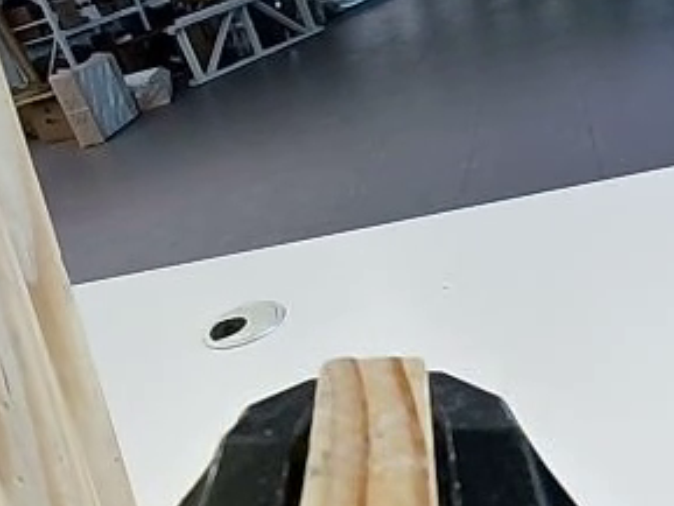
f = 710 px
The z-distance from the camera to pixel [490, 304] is forty-two centimetres.
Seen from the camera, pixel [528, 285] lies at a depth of forty-two centimetres.
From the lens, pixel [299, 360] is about forty-three centimetres away.
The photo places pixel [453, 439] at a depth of seven centimetres.
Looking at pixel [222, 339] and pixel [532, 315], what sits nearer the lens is pixel [532, 315].
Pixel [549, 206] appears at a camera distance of fifty-one centimetres.
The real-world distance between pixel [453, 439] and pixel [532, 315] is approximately thirty-four centimetres.
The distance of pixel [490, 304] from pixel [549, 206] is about thirteen centimetres.
